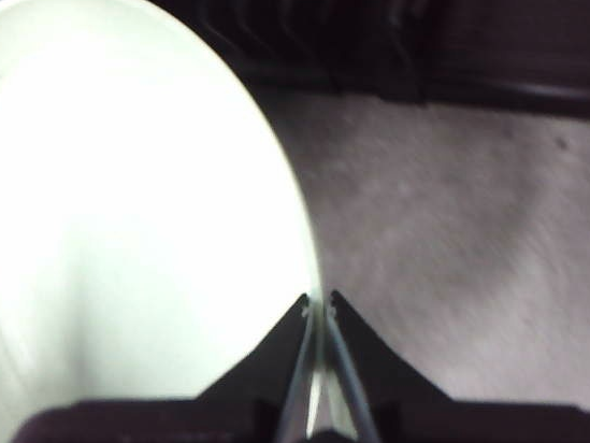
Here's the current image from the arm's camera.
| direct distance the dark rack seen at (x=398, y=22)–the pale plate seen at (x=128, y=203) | 123 mm. |
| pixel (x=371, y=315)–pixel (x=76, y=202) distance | 153 mm. |
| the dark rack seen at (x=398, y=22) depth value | 185 mm. |
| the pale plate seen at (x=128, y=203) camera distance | 181 mm. |
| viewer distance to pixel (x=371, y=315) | 259 mm. |
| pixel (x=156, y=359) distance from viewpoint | 182 mm. |
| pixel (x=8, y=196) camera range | 205 mm. |
